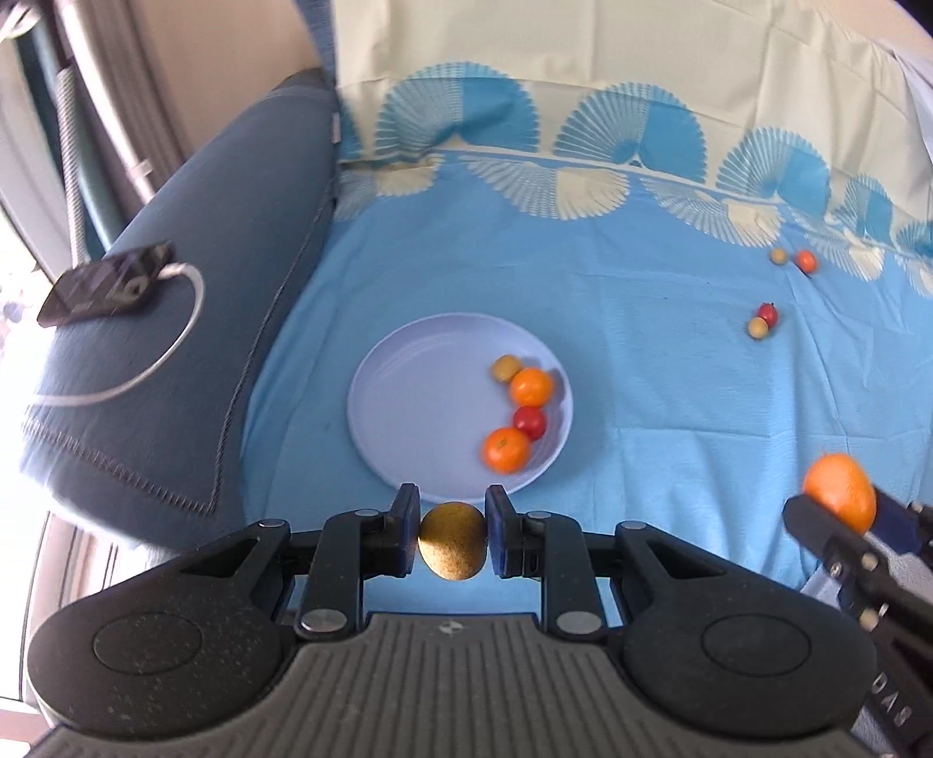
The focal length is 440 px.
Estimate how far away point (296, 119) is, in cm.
49.3
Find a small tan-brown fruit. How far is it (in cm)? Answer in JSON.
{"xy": [452, 548], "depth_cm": 12.0}
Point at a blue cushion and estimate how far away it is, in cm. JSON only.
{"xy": [174, 326], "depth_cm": 28.1}
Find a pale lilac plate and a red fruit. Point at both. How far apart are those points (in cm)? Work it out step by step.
Pale lilac plate: at (403, 402), depth ≈ 38.7 cm
Red fruit: at (529, 422), depth ≈ 35.5 cm
Offset across the image ≈ 10.9 cm
Depth offset = 38.7 − 35.5 = 3.2 cm
Distance = √(offset across the image² + depth offset²) = √(10.9² + 3.2²) = 11.4 cm
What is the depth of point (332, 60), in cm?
52.2
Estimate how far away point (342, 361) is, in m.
0.426
